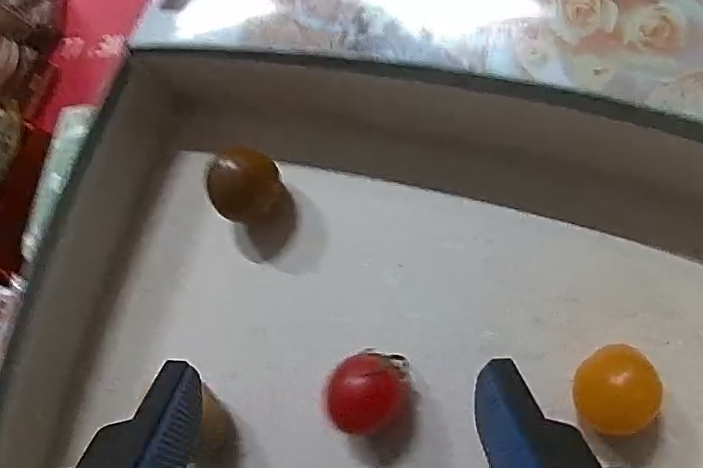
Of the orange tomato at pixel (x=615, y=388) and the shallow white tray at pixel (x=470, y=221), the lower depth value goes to the orange tomato.
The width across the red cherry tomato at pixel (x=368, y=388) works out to 0.020 metres.
